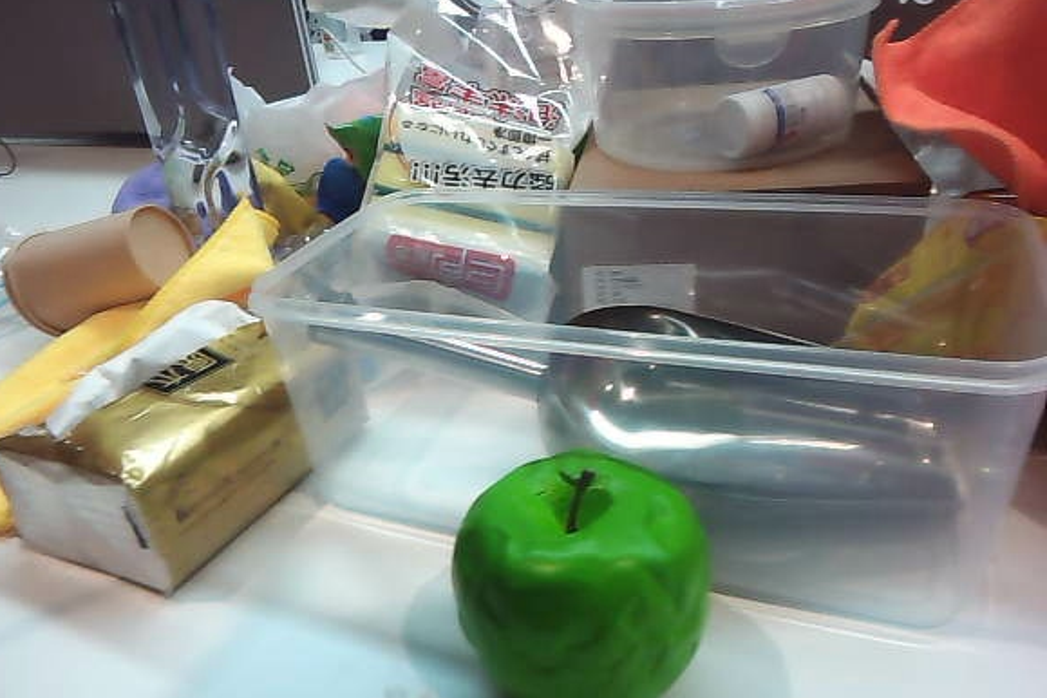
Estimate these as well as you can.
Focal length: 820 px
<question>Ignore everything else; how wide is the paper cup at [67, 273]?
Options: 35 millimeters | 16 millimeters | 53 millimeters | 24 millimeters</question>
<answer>53 millimeters</answer>
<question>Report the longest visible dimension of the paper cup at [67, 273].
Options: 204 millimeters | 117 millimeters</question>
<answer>117 millimeters</answer>
